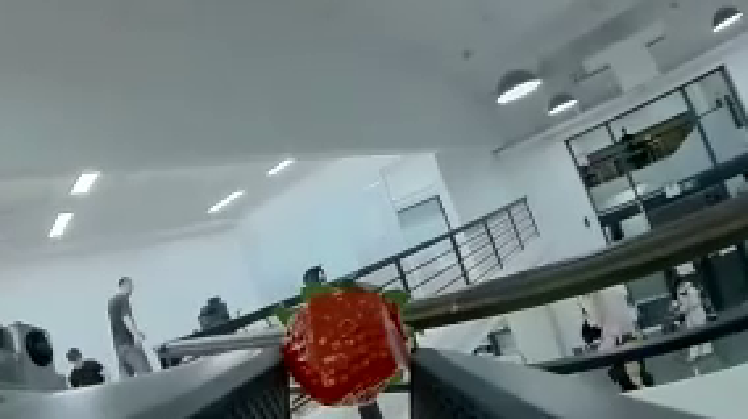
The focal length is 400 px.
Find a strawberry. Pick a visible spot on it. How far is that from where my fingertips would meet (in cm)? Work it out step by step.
Where the fingertips would meet: pixel (327, 346), depth ~ 10.7 cm
Strawberry: pixel (343, 338), depth ~ 9.4 cm
Ahead = object depth - fingertip depth = 9.4 - 10.7 = -1.3 cm
Right of the fingertips ~ 0.5 cm
Down from the fingertips ~ -0.8 cm
Straight-line distance = sqrt(ahead**2 + right**2 + down**2) = sqrt((-1.3)**2 + 0.5**2 + (-0.8)**2) = 1.6 cm
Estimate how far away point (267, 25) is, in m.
3.60
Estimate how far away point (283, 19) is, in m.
3.73
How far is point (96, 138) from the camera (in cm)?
236.4
